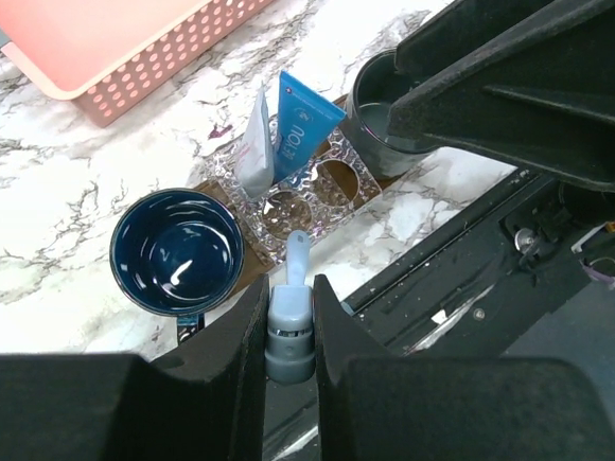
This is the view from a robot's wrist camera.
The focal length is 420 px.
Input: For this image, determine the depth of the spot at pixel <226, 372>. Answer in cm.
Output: about 6.7 cm
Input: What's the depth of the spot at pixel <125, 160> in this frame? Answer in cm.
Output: about 39.8 cm
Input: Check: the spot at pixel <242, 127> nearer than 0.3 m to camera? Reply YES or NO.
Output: NO
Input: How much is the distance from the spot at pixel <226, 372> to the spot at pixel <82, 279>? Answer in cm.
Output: about 36.4 cm
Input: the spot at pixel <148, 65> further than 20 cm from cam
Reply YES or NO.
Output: YES
